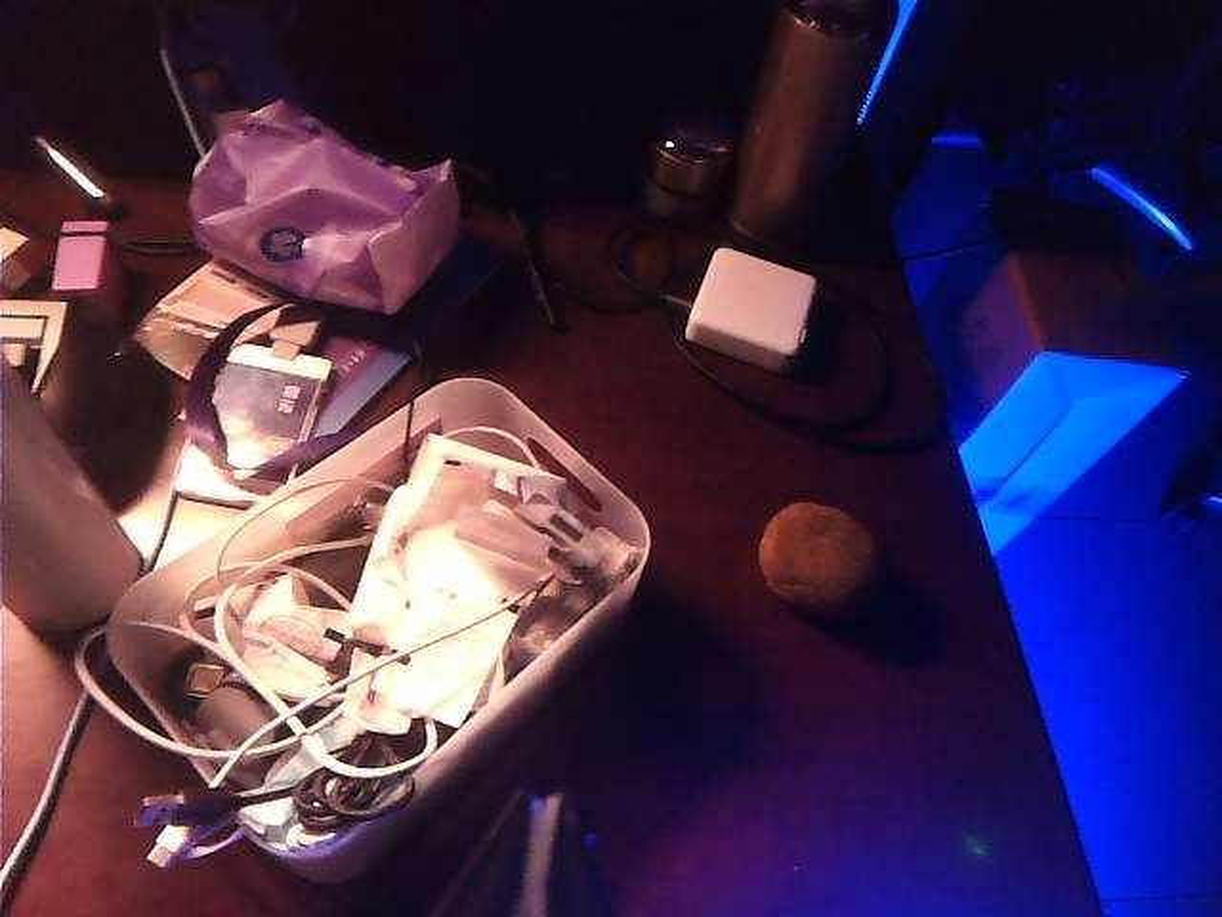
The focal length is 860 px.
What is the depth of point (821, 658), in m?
0.50
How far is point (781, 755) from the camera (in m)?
0.47
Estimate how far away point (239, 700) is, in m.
0.39
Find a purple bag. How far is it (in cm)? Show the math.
Position in the image: (346, 228)
Opposite edges: (293, 293), (348, 143)
Size in the image = √((348 - 293)² + (293 - 143)²) = 160 px
Actual size ≈ 9.9 cm
Depth = focal length × actual size / size in the image = 860 × 9.9 / 160 = 53.2 cm
